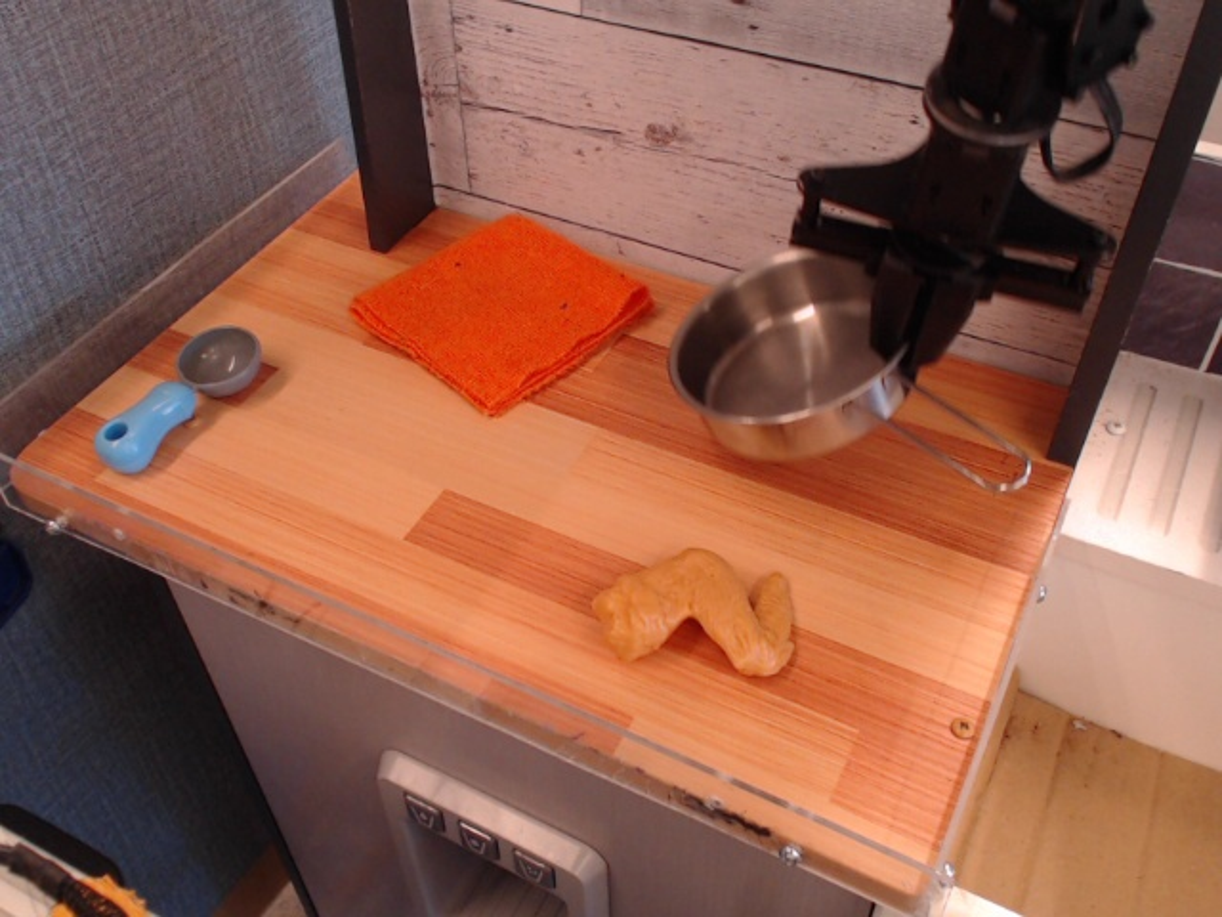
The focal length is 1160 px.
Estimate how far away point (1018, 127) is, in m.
0.337
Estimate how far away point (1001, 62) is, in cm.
32.3
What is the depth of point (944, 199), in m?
0.368
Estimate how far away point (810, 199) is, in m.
0.397
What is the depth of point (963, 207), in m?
0.368
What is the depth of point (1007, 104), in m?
0.329
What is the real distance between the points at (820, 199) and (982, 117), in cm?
6.9
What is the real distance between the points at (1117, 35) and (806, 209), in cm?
11.3
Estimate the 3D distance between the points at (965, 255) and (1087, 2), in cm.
11.2
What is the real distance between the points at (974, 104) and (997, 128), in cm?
1.0
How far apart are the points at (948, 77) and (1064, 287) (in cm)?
8.9
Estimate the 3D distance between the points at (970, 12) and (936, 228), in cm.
7.4
